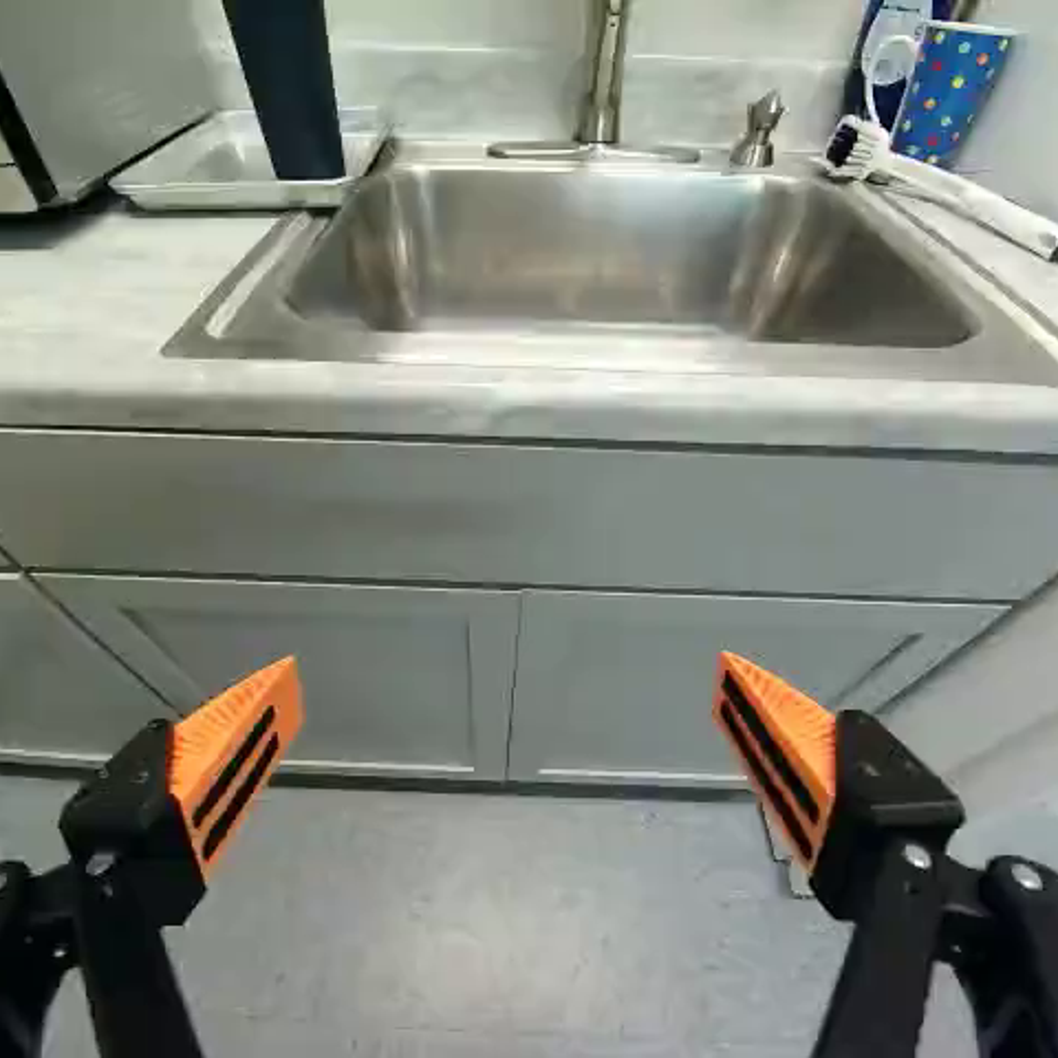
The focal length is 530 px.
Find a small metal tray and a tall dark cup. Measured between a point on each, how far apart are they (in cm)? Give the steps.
Small metal tray: pixel (214, 166), depth: about 58.1 cm
Tall dark cup: pixel (278, 34), depth: about 42.8 cm
Gap in the image plane: about 13.6 cm
Depth gap = 58.1 - 42.8 = 15.3 cm
Straight-line distance = sqrt(gap in the image plane^2 + depth gap^2) = sqrt(13.6^2 + 15.3^2) = 20.5 cm
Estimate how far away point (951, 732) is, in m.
0.572
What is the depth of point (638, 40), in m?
0.641
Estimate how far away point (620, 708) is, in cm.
71.4
